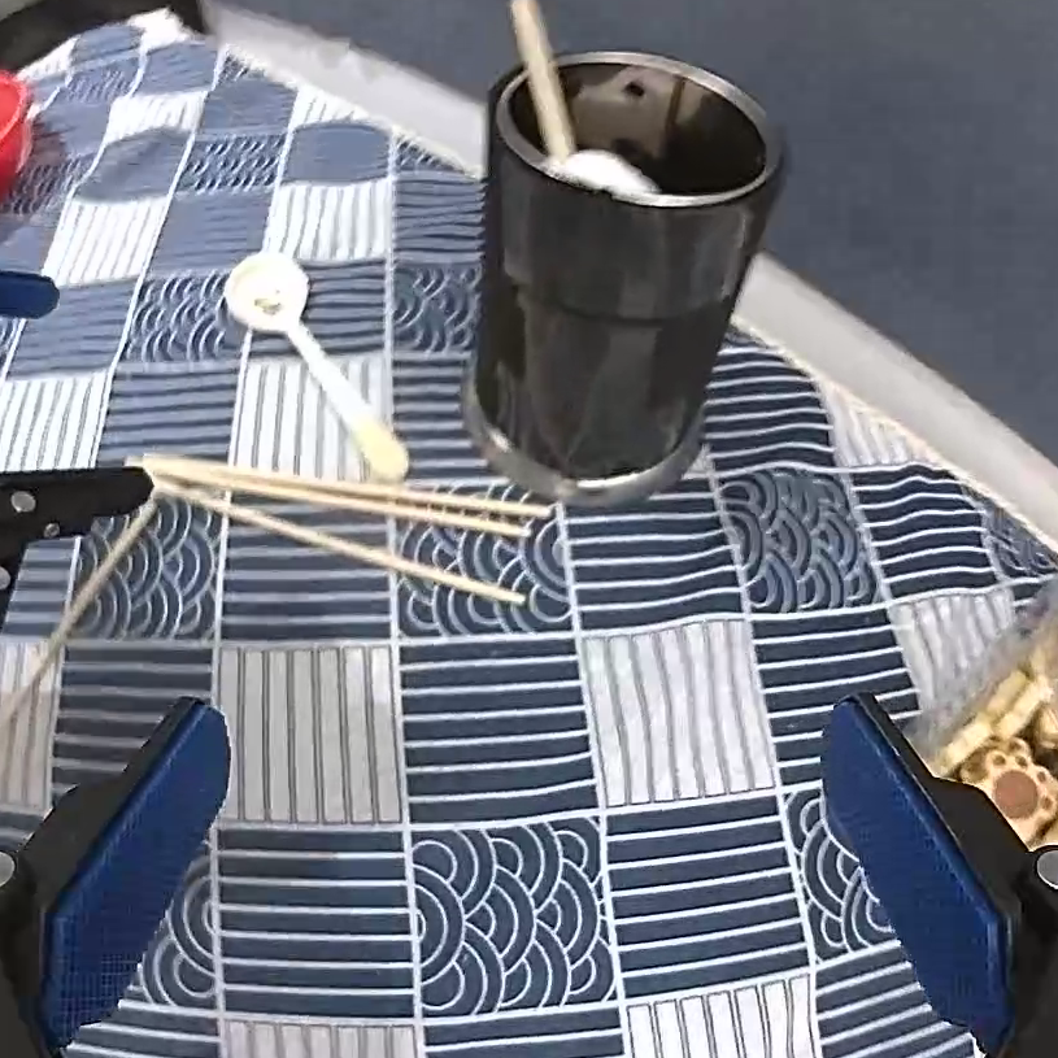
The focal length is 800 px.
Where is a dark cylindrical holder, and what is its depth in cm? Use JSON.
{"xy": [606, 295], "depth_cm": 25.7}
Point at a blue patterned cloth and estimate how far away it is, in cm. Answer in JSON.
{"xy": [519, 992], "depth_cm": 24.3}
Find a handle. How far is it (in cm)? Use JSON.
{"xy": [375, 442], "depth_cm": 35.5}
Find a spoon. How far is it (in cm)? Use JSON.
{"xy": [268, 290], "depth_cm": 40.6}
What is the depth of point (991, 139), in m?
0.29
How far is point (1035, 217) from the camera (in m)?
0.29
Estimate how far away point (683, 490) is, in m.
0.36
